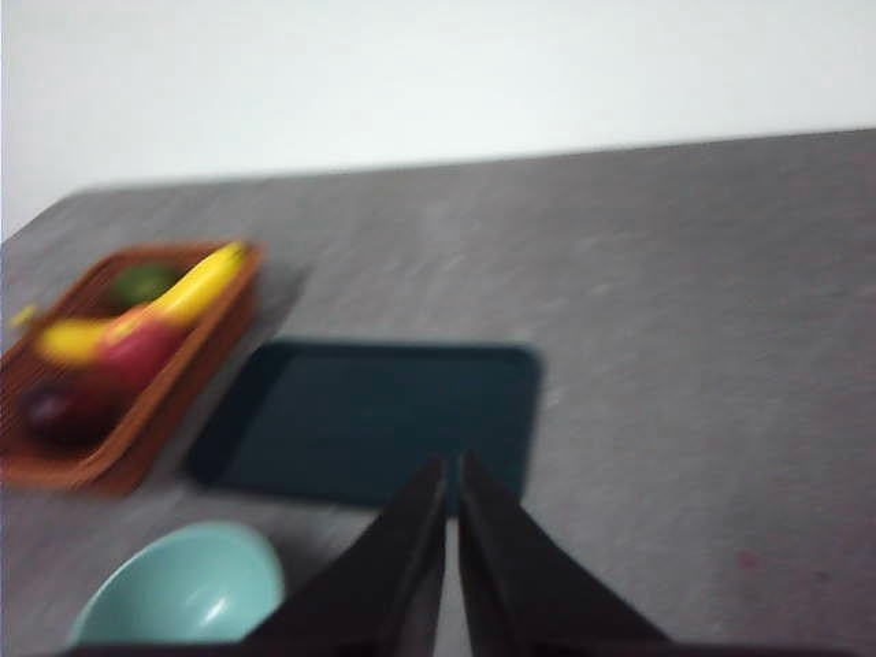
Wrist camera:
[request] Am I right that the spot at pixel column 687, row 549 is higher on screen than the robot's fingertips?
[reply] no
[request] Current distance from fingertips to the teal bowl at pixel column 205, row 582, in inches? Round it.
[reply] 13
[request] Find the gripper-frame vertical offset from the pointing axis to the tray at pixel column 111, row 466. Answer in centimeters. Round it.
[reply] down: 18
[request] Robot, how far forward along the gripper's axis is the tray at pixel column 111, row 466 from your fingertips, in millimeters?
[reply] 266
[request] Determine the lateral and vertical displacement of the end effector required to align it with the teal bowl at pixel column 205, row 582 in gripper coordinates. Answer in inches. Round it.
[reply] left: 6; down: 8
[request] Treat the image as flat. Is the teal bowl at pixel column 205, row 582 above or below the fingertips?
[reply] below
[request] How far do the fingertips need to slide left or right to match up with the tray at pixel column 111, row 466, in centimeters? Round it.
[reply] left: 24
